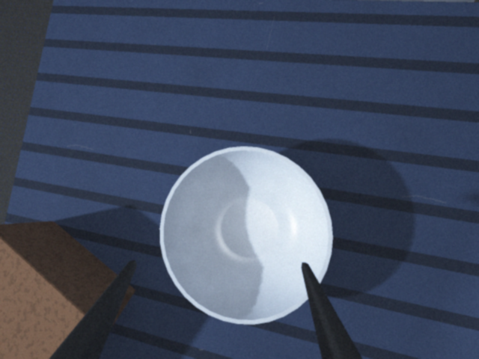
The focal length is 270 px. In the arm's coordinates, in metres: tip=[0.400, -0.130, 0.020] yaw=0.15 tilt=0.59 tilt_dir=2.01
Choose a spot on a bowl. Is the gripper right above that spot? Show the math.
Bowl: at (245, 234)
Going straight down, the gripper lands at: (253, 236)
Offset right in the picture ≈ -0.008 m
Offset up in the picture ≈ 0.002 m
Picture right, in the arm's axes = (cos(yaw), sin(yaw)) = (cos(0.15), sin(0.15)) = (0.989, 0.149)
Picture up, in the arm's axes = (-sin(yaw), cos(yaw)) = (-0.149, 0.989)
Move = offset right × picture right + offset up × picture up = -0.008 × (0.989, 0.149) + 0.002 × (-0.149, 0.989) = (-0.008, 0.001) m
Goal = tip + move = (0.400, -0.130) + (-0.008, 0.001) = (0.392, -0.129) m
Distance to move = √((-0.008)² + 0.001²) = 0.008 m
Lined up (within 0.02 m)? 0.008 < 0.02, so yes
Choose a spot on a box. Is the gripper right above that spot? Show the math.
Box: at (46, 288)
Going straight down, the gripper lands at: (253, 236)
Offset right in the picture ≈ -0.154 m
Offset up in the picture ≈ -0.037 m
Picture right, in the arm's axes = (cos(yaw), sin(yaw)) = (cos(0.15), sin(0.15)) = (0.989, 0.149)
Picture up, in the arm's axes = (-sin(yaw), cos(yaw)) = (-0.149, 0.989)
Move = offset right × picture right + offset up × picture up = -0.154 × (0.989, 0.149) + (-0.037) × (-0.149, 0.989) = (-0.147, -0.060) m
Goal = tip + move = (0.400, -0.130) + (-0.147, -0.060) = (0.253, -0.190) m
Distance to move = √((-0.147)² + (-0.060)²) = 0.159 m
Lined up (within 0.02 m)? 0.159 ≥ 0.02, so no
